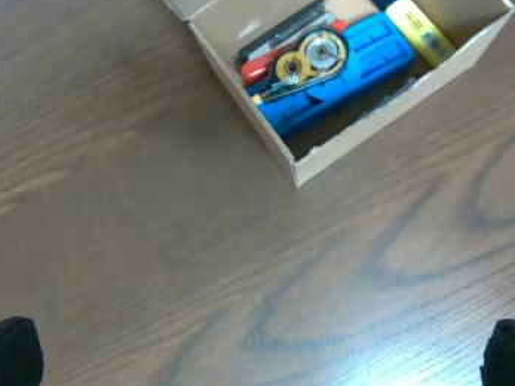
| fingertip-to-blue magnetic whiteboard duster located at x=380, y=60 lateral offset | right by 105 millimetres |
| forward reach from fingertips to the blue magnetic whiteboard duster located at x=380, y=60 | 343 millimetres |
